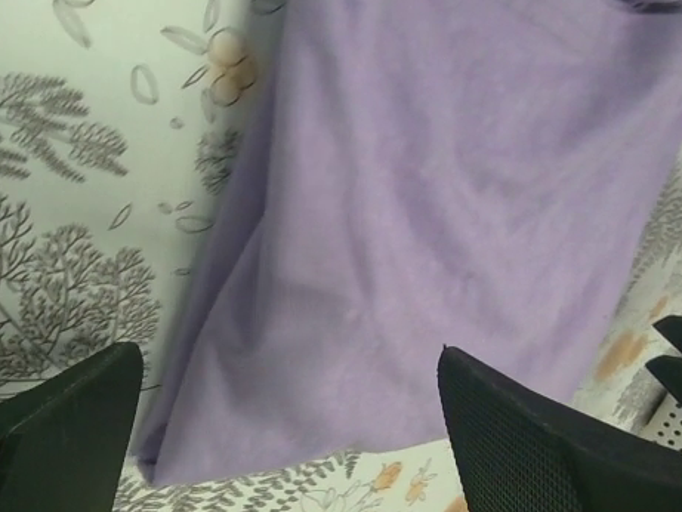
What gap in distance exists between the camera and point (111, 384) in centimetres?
12.3

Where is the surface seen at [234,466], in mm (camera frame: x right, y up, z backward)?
(-34, -67, -179)

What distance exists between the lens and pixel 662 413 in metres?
0.59

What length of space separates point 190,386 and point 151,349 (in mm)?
15

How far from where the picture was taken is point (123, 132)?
132mm

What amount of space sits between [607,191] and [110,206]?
0.22 meters

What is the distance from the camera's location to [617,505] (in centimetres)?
6.9

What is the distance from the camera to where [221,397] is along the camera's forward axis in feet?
0.53

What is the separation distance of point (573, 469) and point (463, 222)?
13.7 centimetres

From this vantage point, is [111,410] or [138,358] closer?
[111,410]

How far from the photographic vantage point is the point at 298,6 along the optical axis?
13.5 centimetres

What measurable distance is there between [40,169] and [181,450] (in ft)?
0.29

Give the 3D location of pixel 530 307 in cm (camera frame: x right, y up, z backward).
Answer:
(8.5, -2.3, -26.9)

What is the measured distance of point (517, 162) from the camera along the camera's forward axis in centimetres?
21.6

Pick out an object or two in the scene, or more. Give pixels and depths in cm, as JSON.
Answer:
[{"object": "purple cloth", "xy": [480, 181], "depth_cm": 21.1}]

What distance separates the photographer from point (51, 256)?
0.431 feet

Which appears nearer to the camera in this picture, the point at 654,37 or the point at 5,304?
the point at 5,304

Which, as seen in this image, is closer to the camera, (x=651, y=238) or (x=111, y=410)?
(x=111, y=410)
